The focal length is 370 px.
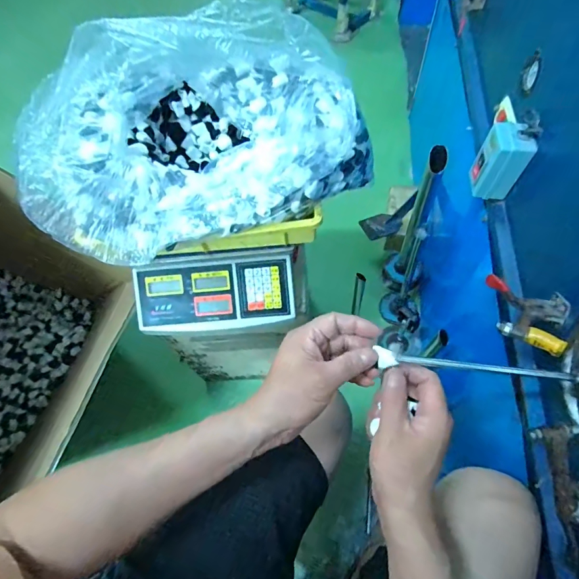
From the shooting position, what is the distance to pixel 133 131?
51.2cm

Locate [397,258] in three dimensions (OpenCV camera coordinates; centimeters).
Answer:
(30.6, -8.7, 105.7)

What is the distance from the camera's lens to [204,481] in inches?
13.25

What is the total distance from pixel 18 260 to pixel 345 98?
101.7 centimetres

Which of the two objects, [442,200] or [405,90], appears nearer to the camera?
[442,200]

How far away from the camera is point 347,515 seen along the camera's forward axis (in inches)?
18.88

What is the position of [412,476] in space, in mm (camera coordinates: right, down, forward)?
(104, 159, 314)

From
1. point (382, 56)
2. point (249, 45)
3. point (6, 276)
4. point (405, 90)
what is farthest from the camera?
point (382, 56)

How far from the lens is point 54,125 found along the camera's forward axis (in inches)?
18.86

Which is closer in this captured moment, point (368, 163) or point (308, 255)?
point (368, 163)

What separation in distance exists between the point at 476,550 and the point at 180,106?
2.140ft

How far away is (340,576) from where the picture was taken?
1.457 feet

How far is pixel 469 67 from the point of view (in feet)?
2.58

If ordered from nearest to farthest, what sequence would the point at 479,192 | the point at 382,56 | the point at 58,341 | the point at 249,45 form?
1. the point at 249,45
2. the point at 479,192
3. the point at 58,341
4. the point at 382,56

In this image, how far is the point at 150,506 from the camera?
0.32 m

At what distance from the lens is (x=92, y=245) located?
473 mm

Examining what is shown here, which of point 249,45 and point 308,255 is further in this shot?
point 308,255

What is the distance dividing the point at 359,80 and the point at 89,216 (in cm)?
156.1

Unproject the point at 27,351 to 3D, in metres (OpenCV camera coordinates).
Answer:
(-0.621, 0.147, 0.890)

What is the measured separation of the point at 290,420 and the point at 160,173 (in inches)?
14.48

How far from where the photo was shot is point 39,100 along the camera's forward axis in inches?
17.97

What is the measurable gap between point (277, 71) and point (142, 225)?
270 millimetres

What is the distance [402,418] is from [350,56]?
1.84 meters
